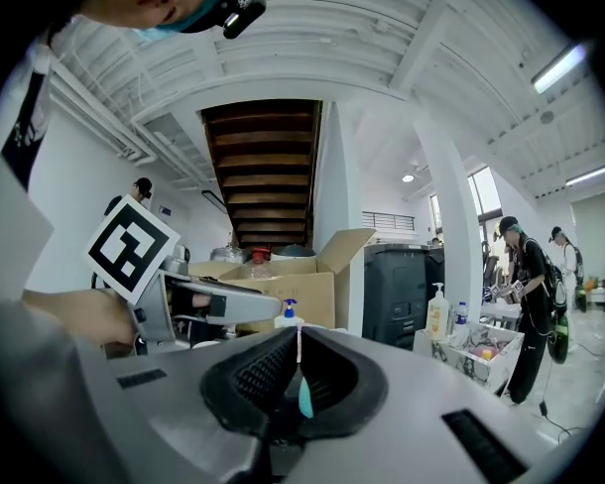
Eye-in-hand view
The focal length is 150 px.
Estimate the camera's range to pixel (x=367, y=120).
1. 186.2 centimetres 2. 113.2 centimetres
1.
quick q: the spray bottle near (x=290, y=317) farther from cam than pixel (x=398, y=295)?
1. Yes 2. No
2.
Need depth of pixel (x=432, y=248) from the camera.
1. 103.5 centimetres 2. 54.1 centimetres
1.
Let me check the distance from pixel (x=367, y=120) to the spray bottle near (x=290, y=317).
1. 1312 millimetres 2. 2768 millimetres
2.
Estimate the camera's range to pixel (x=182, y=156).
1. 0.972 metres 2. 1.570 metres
2.
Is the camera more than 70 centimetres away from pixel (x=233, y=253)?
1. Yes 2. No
1.
